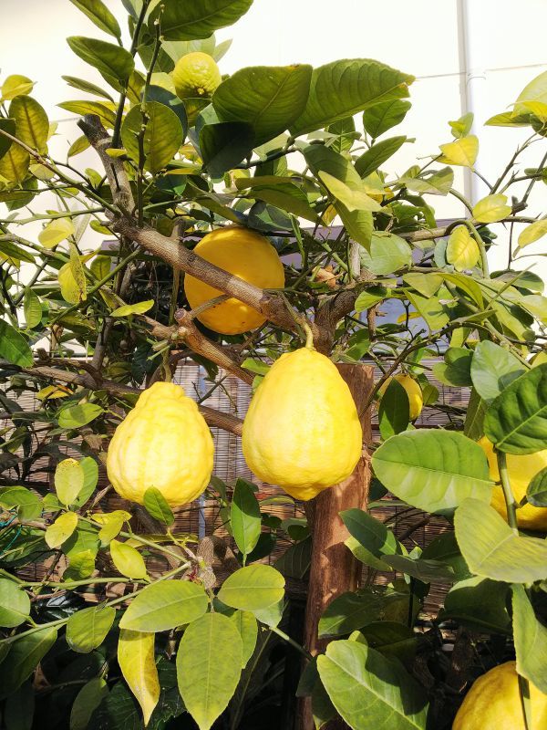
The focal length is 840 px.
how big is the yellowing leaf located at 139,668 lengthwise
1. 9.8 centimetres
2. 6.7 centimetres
1.

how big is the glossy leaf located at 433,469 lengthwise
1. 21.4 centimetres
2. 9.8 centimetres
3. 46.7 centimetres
2.

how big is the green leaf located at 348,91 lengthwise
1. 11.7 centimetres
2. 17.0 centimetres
1.

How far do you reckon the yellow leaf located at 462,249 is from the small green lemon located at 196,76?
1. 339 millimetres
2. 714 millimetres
1.

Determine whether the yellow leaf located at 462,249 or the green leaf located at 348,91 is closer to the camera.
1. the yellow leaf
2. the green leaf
2.

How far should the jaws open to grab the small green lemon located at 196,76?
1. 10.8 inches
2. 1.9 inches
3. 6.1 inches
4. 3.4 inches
2.

